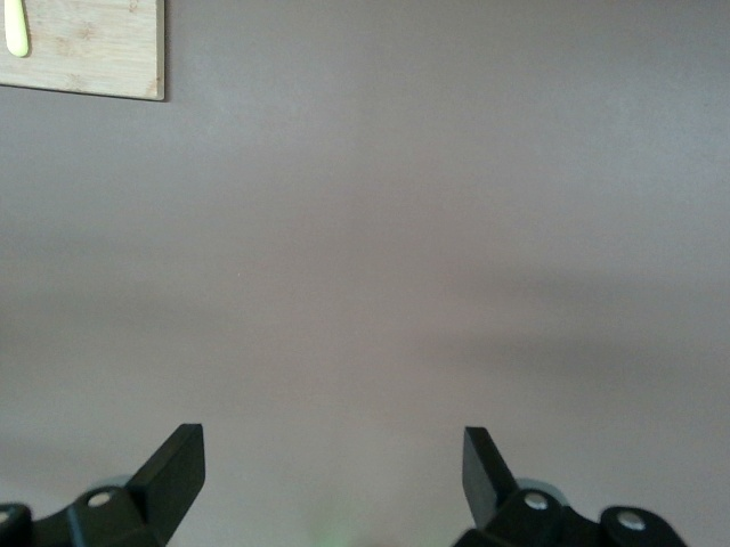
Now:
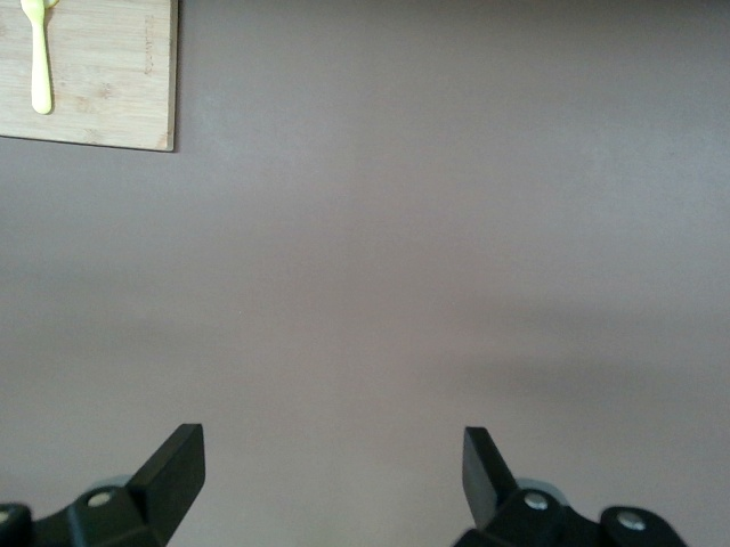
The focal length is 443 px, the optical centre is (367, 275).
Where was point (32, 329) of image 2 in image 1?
[23, 291]
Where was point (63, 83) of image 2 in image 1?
[39, 21]
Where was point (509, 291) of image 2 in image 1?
[522, 253]
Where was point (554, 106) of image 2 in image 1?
[580, 50]
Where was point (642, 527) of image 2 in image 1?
on the gripper
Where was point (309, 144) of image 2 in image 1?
[311, 92]
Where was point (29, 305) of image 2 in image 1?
[18, 266]
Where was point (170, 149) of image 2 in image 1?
[161, 98]
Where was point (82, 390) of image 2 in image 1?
[78, 353]
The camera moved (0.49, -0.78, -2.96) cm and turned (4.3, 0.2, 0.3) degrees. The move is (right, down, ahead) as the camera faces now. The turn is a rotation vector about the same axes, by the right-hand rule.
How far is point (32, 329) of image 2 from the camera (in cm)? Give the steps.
In image 1: (23, 291)
Lens distortion: small
Corrected for the turn = (23, 291) rotated by (-4.3, -0.2, -0.3) degrees = (19, 326)
Parallax in x = 19 - 32 = -13 px
Pixels from centre = 19 - 367 = -348 px
Depth = (focal length * move right - pixels from centre * move ahead) / parallax = (443 * 0.49 - (-348) * (-2.96)) / (-13) = (217.07 - 1030.08) / (-13) = -813.01 / (-13) = 62.5 cm
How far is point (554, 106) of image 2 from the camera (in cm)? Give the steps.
In image 1: (580, 50)
Lens distortion: small
Corrected for the turn = (580, 50) rotated by (-4.3, -0.2, -0.3) degrees = (570, 90)
Parallax in x = 570 - 554 = 16 px
Pixels from centre = 570 - 367 = 203 px
Depth = (focal length * move right - pixels from centre * move ahead) / parallax = (443 * 0.49 - 203 * (-2.96)) / 16 = (217.07 - (-600.88)) / 16 = 817.95 / 16 = 51.1 cm
